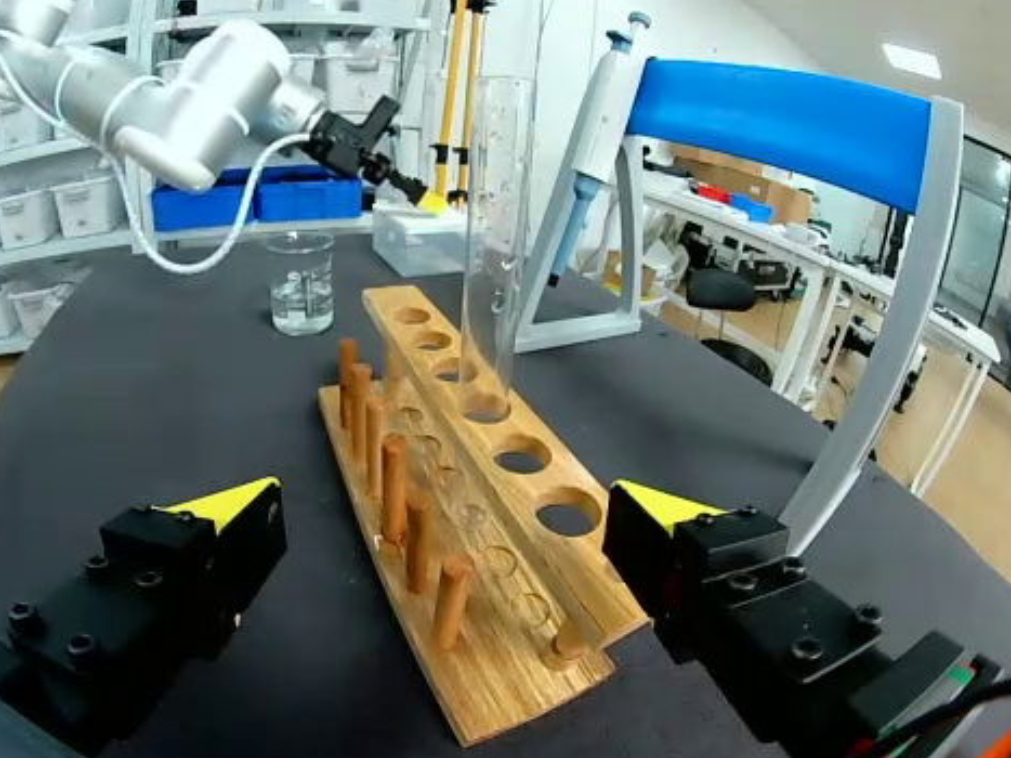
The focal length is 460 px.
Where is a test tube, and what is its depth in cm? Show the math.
Pixel: (499, 183)
Endpoints: (469, 247), (525, 251)
Apparent span = √((525 − 469)² + (251 − 247)²) = 56 px
Physical span ≈ 1.9 cm
Distance = focal length × physical span / apparent span = 460 × 1.9 / 56 = 15.6 cm
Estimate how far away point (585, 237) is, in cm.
297.2
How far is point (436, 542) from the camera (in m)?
0.197
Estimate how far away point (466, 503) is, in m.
0.223
